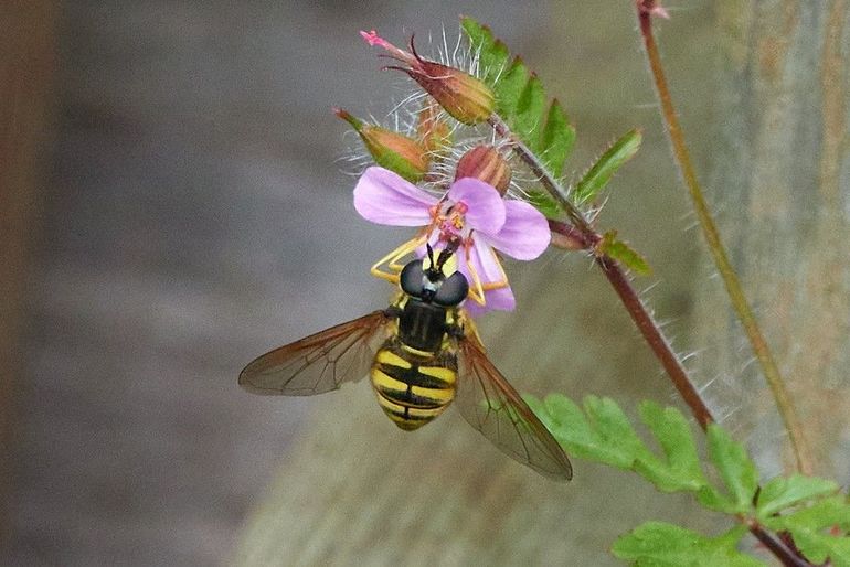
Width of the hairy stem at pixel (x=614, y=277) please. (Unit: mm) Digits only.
1

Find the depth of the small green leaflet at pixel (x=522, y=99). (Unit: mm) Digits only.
115

